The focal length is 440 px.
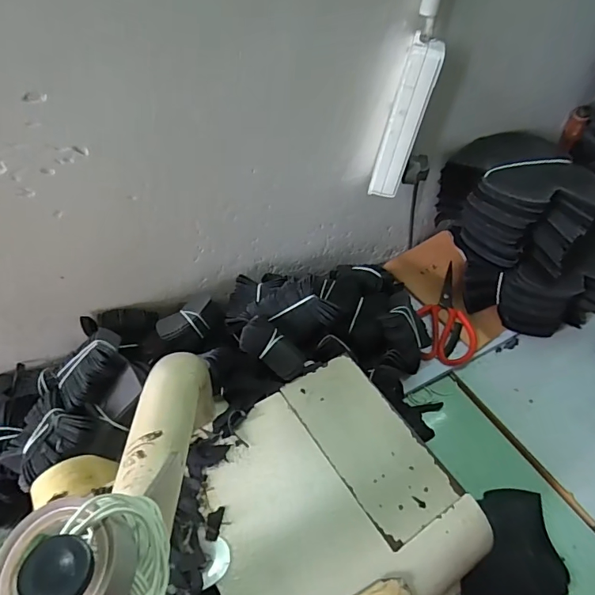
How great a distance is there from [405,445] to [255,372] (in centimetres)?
16.7

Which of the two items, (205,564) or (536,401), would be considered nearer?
(205,564)

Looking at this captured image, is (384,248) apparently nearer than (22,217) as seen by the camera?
No

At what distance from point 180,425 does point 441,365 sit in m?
0.452

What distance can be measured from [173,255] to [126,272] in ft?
0.182

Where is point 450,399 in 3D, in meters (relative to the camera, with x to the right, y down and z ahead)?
(0.215, 0.144, 0.618)

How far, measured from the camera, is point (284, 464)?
1.312 ft

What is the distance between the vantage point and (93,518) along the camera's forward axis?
172mm

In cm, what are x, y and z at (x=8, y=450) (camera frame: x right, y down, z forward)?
(-27.5, 14.5, 41.8)

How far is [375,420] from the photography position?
43.6 centimetres

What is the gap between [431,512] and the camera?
0.381 meters

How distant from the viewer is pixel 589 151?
70.1 cm

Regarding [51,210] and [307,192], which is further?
[307,192]

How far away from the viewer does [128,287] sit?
513 mm

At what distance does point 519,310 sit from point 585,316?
134 millimetres

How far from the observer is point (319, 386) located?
1.499 feet

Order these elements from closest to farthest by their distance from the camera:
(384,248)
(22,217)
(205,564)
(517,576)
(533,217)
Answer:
(205,564)
(22,217)
(517,576)
(533,217)
(384,248)

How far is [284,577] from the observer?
342 millimetres

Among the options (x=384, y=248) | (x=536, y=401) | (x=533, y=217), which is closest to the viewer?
(x=533, y=217)

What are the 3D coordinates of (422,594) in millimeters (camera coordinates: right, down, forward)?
(99, 234, 346)

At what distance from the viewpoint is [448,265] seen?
743 millimetres

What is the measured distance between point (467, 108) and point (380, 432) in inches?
17.12

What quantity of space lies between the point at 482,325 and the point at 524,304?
6.9 centimetres
